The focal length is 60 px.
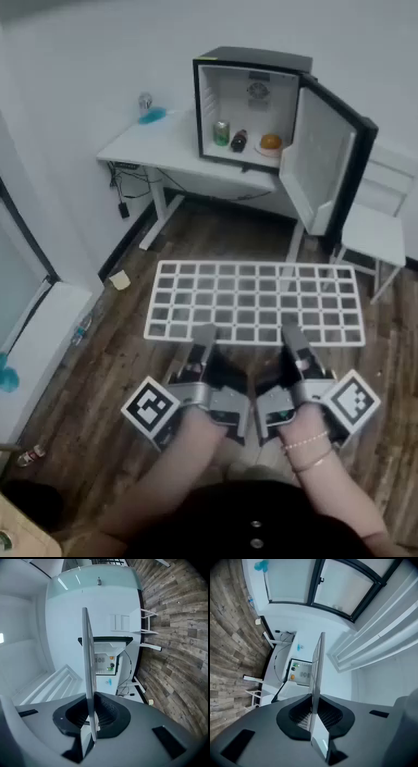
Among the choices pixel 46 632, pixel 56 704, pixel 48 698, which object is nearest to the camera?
pixel 56 704

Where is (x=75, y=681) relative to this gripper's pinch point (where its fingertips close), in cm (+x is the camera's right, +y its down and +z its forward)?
(-81.9, 52.3, 155.3)

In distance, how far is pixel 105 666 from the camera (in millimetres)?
1213

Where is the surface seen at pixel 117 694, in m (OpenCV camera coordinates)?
(0.276, 0.615, 1.156)

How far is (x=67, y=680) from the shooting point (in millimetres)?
1541

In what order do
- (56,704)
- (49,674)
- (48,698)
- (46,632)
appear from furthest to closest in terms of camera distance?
(49,674) → (46,632) → (48,698) → (56,704)

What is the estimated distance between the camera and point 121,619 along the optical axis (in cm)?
113.3

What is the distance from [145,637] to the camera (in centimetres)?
125.6

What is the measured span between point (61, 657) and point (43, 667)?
45.01 inches

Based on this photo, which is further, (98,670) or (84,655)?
(98,670)

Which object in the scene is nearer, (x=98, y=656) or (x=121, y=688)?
(x=98, y=656)

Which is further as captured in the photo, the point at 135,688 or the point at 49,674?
the point at 49,674

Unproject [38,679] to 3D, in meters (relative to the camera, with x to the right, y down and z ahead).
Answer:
(-2.186, 0.583, 1.344)

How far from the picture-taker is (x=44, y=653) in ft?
4.567

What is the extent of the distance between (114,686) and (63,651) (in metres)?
1.509

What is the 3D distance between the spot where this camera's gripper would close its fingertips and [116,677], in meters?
1.004

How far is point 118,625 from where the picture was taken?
46.54 inches

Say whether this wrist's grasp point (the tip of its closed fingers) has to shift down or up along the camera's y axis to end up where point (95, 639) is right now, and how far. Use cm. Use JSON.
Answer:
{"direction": "up", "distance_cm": 24.1}

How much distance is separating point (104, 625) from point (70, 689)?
1736 mm

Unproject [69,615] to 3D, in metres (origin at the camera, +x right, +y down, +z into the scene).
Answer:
(-0.744, -1.114, 1.050)

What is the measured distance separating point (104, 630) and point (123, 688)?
1403 mm

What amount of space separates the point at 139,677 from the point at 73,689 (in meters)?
1.734

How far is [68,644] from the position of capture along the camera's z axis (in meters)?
1.315

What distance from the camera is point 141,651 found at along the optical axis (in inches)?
55.92

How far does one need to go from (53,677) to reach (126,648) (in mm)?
1697

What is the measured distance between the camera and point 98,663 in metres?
1.188

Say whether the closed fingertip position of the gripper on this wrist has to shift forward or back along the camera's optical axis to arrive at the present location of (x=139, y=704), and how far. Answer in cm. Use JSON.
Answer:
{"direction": "back", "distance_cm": 3.8}
